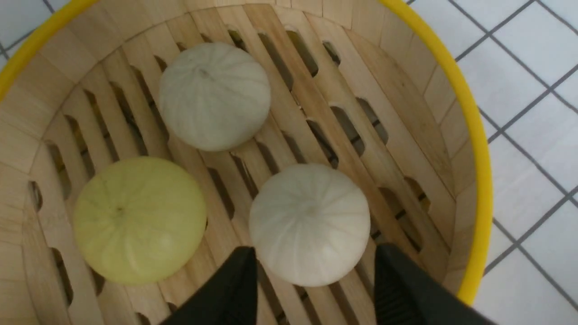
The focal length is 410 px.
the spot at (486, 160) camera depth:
16.8 cm
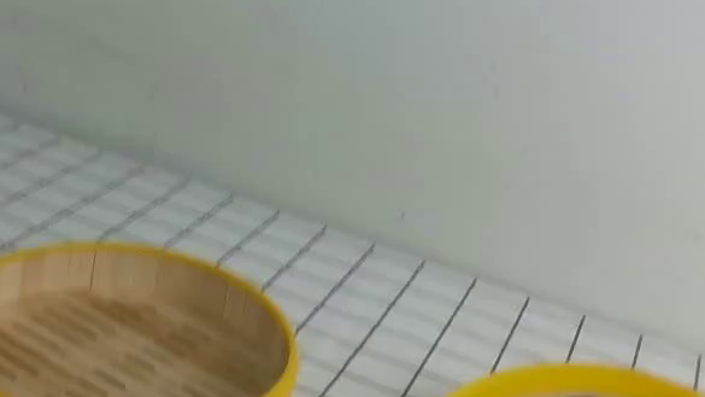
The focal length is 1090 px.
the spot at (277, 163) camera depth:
102.4 cm
